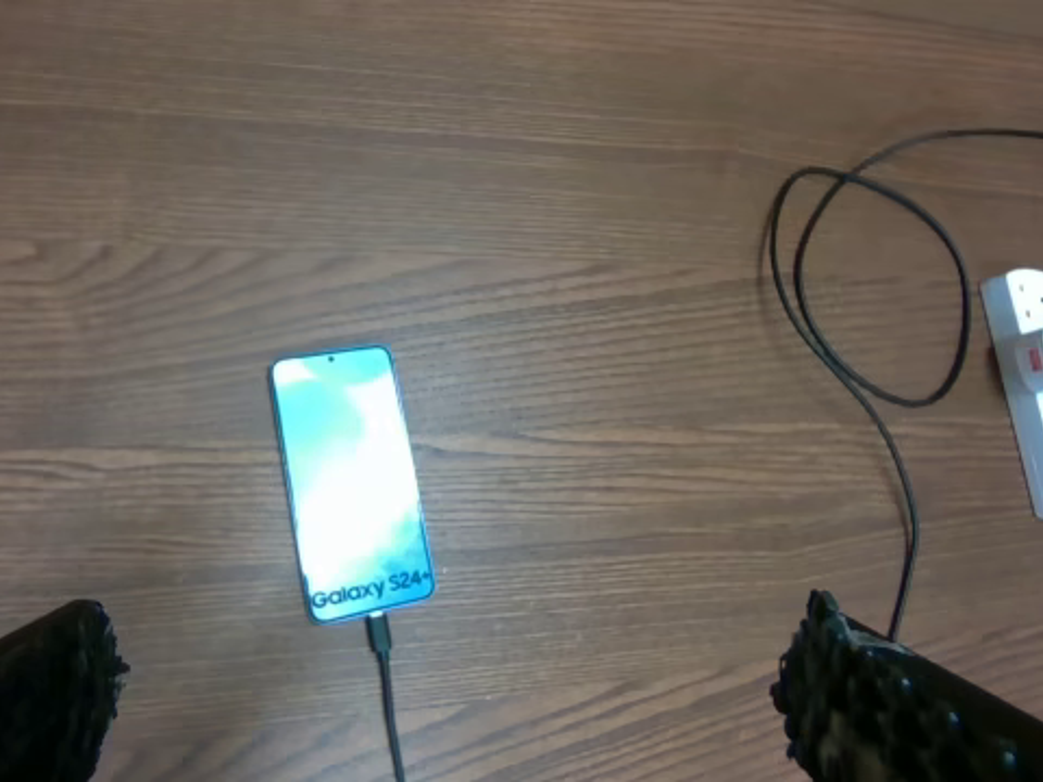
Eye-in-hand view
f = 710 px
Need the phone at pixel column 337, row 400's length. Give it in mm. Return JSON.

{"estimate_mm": 156}

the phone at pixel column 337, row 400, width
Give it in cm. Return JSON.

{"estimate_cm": 7.5}

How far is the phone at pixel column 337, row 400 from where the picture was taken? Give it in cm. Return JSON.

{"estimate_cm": 42.9}

